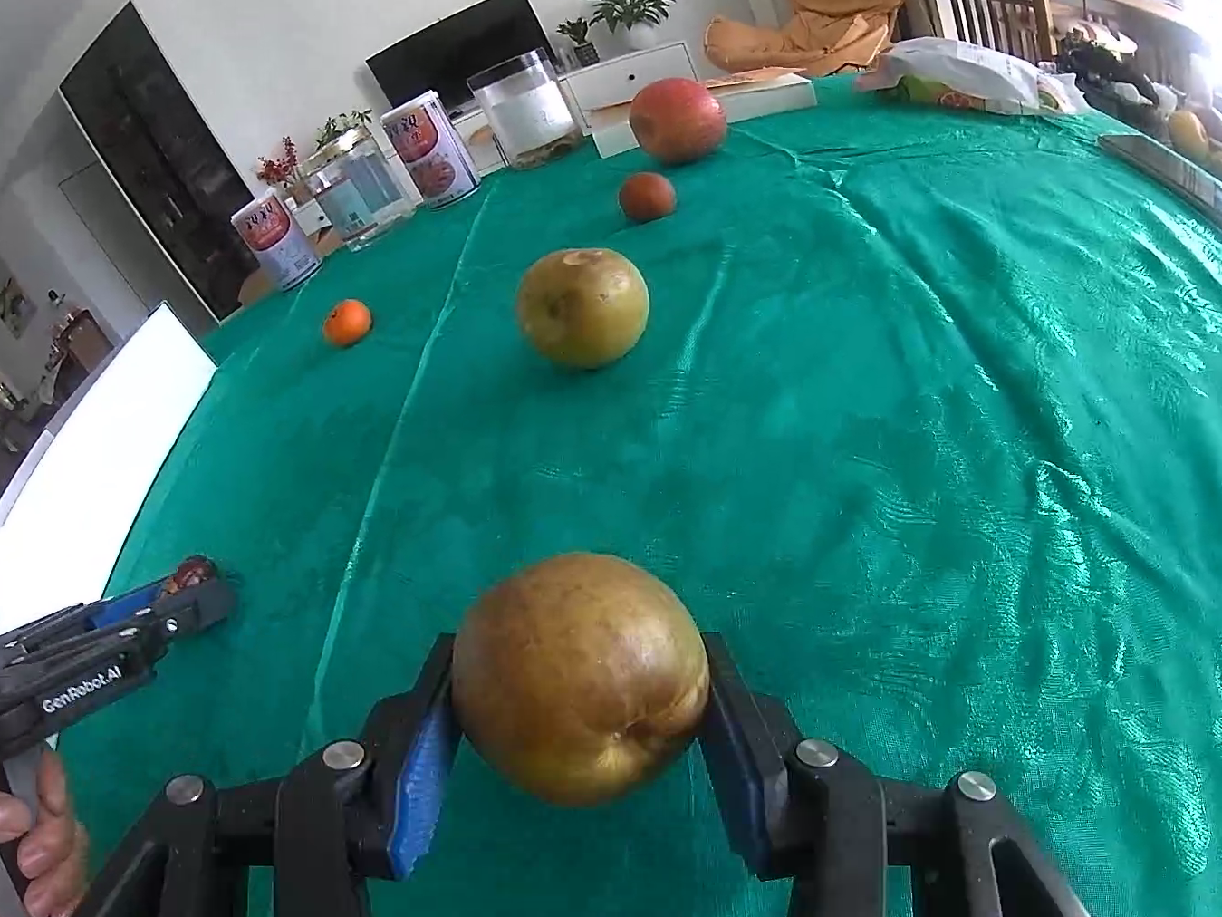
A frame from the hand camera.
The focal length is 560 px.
The brown pear: how wide?
Answer:
4.4 cm
What's the camera's distance to the brown pear?
Answer:
8.3 cm
